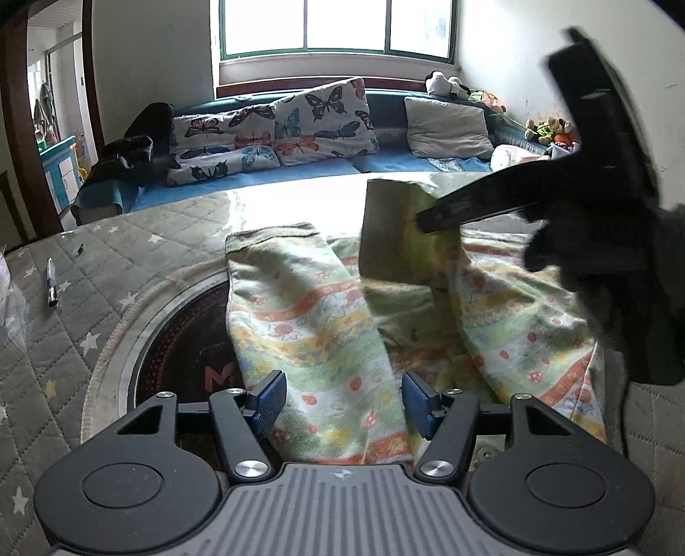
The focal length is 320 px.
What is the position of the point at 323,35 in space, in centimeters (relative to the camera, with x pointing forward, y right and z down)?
(194.6, -18.2, -220.0)

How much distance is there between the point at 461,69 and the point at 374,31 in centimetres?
87.8

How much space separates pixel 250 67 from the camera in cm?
187.2

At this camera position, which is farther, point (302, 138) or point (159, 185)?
point (302, 138)

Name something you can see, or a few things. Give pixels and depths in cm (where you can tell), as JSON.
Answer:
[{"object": "round dark inset", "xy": [180, 342], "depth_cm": 22.9}, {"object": "pen", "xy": [52, 285]}]

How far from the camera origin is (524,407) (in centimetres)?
8.2

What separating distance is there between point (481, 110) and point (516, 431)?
2.364 metres

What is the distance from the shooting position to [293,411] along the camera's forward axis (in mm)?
168

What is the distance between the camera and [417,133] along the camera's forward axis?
1773mm

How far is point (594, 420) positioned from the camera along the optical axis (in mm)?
147

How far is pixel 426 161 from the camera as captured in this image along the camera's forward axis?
1626mm

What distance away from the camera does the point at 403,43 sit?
210.7 centimetres

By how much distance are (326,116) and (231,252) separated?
1.615 metres

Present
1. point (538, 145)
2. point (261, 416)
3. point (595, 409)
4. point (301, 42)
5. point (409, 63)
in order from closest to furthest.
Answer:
point (261, 416)
point (595, 409)
point (538, 145)
point (301, 42)
point (409, 63)

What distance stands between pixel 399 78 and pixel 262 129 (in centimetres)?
126.6

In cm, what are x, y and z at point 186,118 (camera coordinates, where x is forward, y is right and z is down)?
(138.2, -87.4, -100.9)

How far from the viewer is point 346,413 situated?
17.6cm

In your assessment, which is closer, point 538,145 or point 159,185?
point 159,185
